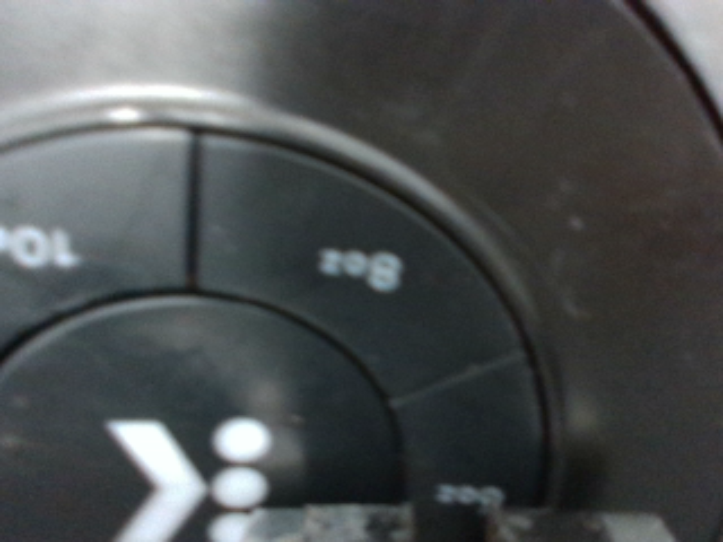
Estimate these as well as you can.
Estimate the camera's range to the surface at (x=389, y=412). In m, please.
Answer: 0.061 metres
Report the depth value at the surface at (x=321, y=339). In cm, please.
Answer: 5.8 centimetres
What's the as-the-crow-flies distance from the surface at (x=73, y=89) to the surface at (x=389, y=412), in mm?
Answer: 36 millimetres
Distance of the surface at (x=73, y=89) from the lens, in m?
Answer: 0.049 metres
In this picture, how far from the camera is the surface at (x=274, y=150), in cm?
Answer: 5.1 centimetres
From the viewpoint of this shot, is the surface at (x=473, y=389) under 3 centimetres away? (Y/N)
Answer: N
